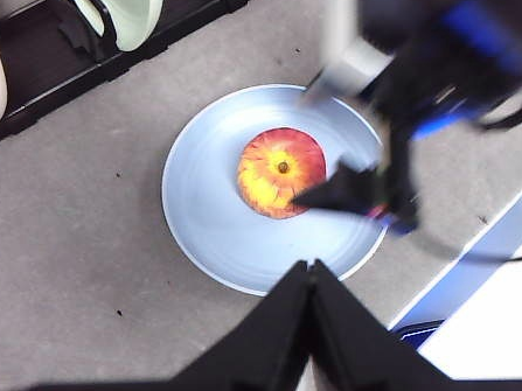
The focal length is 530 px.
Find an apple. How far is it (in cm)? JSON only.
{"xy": [283, 162], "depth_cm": 43.8}
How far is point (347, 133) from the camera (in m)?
0.492
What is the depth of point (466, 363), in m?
0.429
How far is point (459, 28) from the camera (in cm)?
24.7
